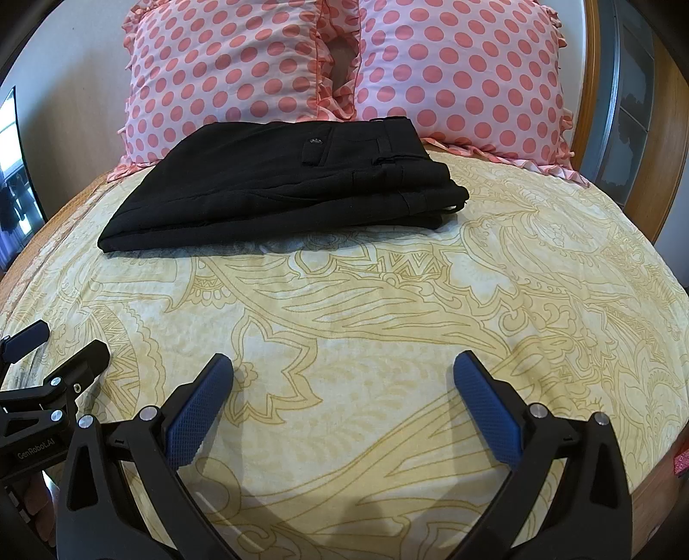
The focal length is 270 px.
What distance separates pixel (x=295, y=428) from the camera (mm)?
94
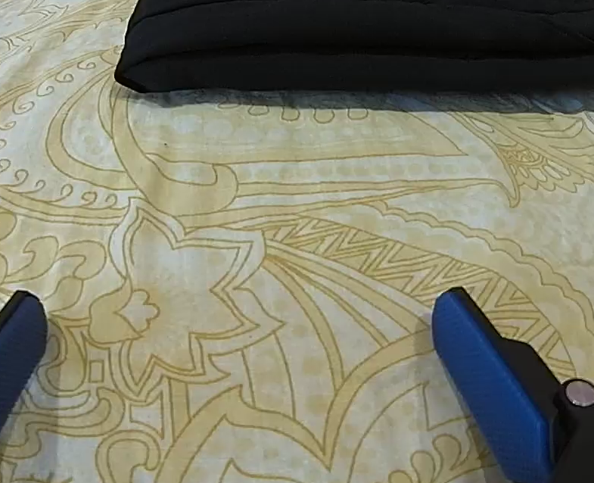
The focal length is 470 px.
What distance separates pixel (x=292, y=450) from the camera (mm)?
98
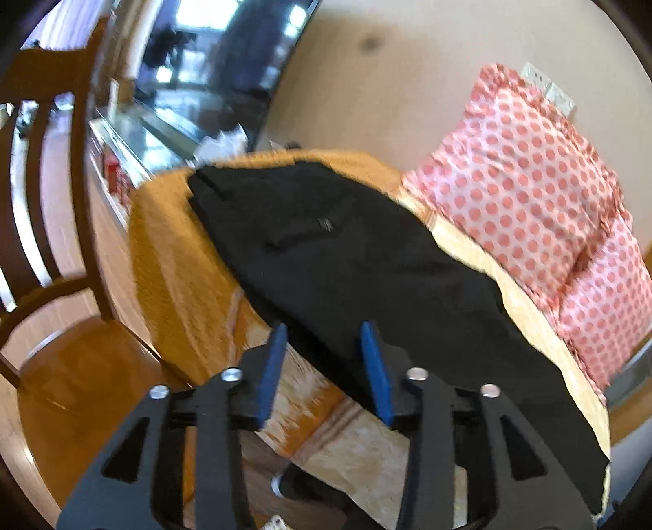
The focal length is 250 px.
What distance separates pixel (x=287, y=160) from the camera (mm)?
353
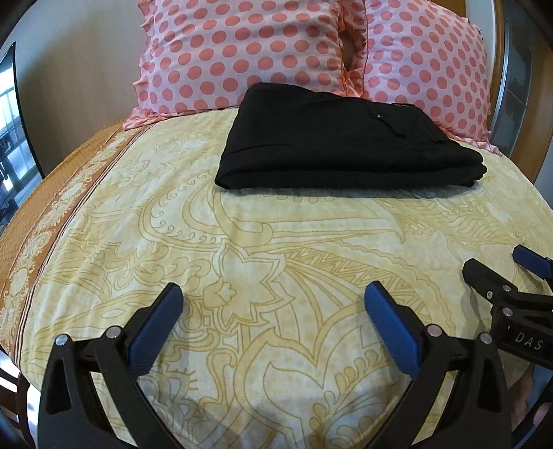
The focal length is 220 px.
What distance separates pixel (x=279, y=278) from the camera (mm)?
121
